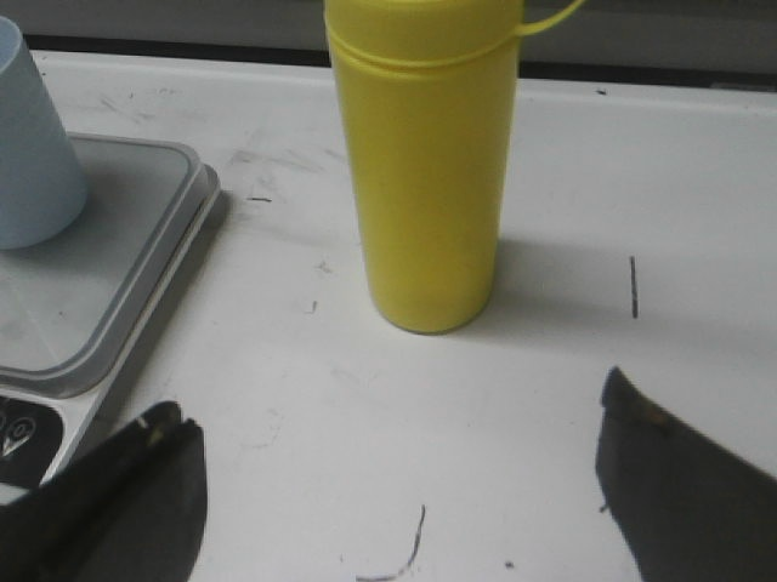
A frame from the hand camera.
Q1. Distance of the scale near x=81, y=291 from the gripper fingertips?
A1. about 20.8 cm

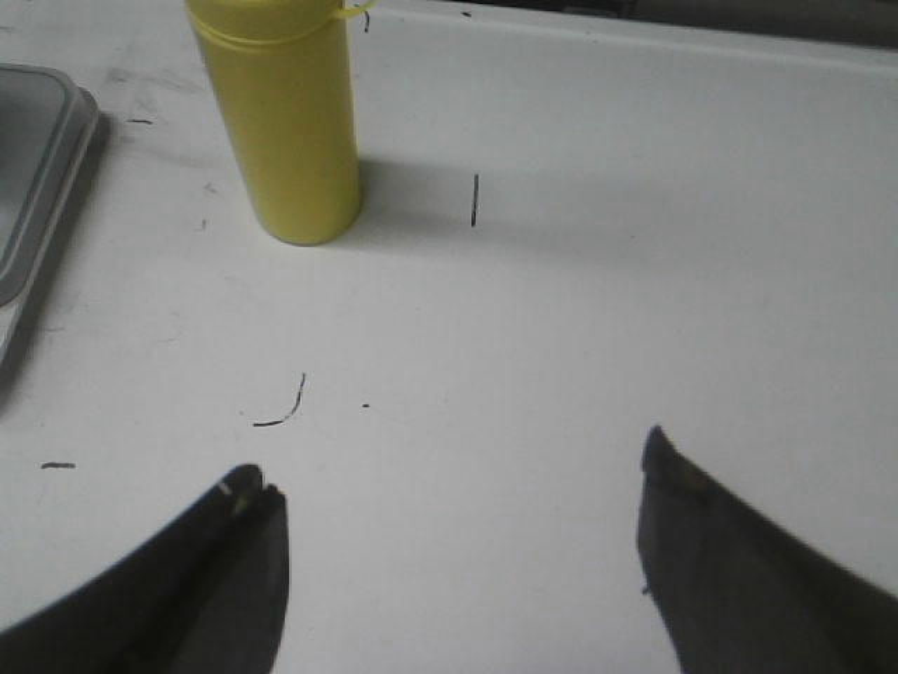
Q2. Distance of the scale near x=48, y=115 from the gripper fingertips?
A2. about 36.7 cm

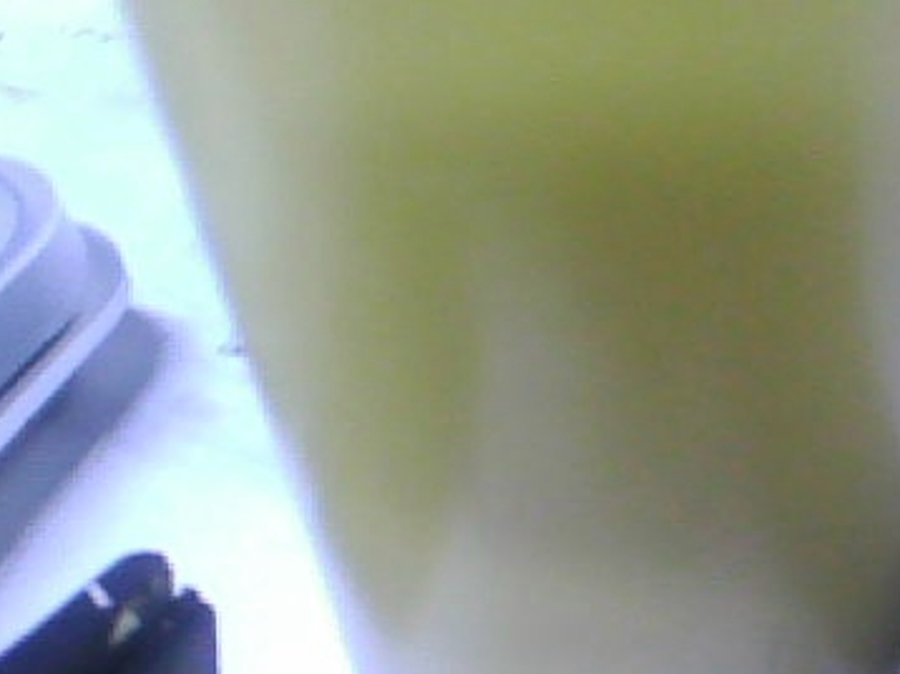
Q3. Distance of the cup from the gripper fingertips?
A3. about 6.9 cm

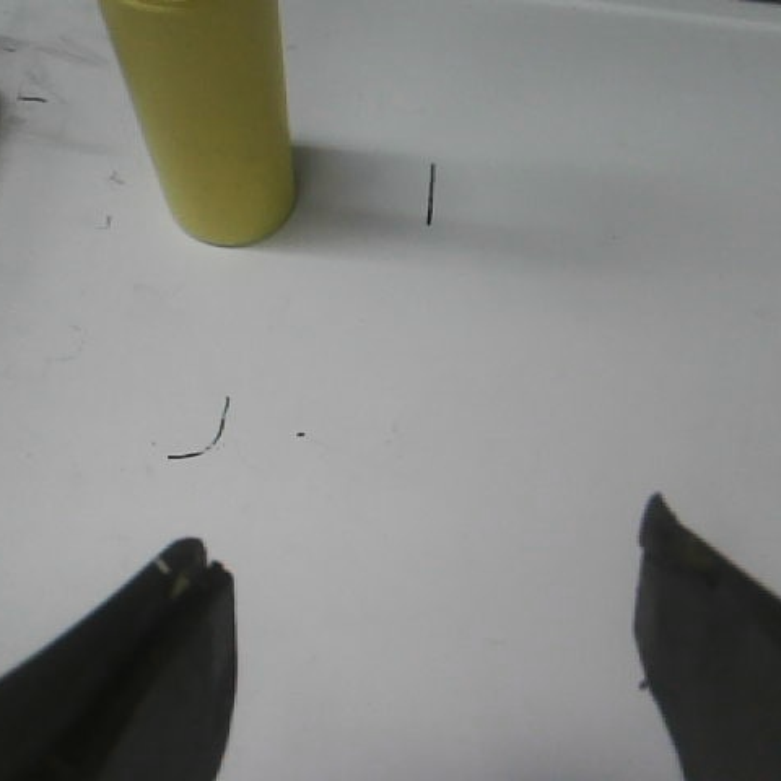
Q4. Distance of the bottle from the gripper fingertips?
A4. about 23.3 cm

